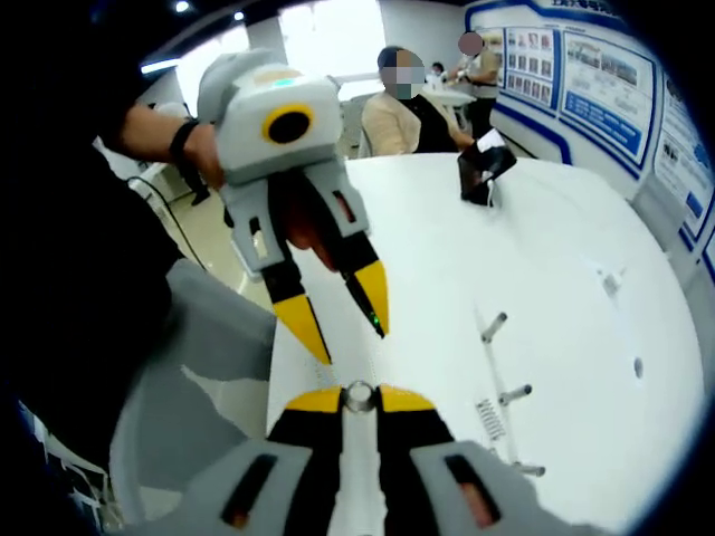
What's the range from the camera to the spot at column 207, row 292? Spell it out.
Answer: Two hundred thirty-eight millimetres.
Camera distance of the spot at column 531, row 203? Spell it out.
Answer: Four hundred thirteen millimetres.
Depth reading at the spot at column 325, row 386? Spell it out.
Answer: Two hundred forty-eight millimetres.
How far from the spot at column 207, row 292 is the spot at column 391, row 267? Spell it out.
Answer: Two hundred fifty-six millimetres.
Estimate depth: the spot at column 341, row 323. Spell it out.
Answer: Three hundred millimetres.
